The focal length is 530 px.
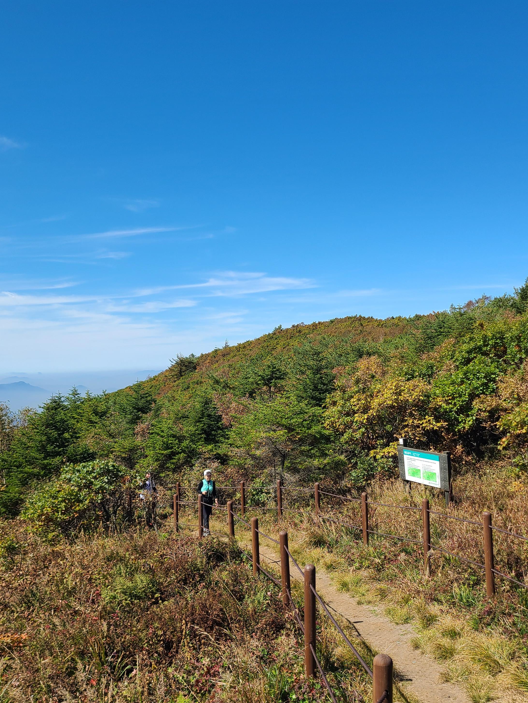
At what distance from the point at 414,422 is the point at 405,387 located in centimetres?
90

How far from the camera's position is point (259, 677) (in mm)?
4717

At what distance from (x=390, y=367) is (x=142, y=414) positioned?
1794cm

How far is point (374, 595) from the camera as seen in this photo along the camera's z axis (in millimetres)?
7682

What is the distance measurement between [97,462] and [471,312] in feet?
65.5

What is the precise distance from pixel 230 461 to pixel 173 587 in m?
9.77

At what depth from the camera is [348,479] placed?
1330 centimetres

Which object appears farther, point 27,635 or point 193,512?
point 193,512

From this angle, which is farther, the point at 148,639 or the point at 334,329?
the point at 334,329

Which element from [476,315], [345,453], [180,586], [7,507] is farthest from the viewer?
[476,315]

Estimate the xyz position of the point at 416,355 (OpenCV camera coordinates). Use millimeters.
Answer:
(6529, 218, 22113)

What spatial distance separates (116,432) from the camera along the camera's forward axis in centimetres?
2651

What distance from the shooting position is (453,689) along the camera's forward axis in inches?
207

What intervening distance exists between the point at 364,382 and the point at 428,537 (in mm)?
7510

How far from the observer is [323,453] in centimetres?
1413

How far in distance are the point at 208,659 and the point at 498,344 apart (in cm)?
1128

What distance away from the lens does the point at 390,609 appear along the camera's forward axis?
7.10 meters

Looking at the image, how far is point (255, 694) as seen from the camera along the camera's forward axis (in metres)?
4.43

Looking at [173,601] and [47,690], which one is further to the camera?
[173,601]

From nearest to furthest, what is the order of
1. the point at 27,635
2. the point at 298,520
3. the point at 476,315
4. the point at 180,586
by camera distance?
the point at 27,635 < the point at 180,586 < the point at 298,520 < the point at 476,315

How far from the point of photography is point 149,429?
25434mm

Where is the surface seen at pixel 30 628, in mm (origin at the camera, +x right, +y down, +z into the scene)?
(-2583, 3101, 5955)

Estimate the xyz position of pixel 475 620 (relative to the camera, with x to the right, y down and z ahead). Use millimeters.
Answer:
(2580, 3301, 6199)
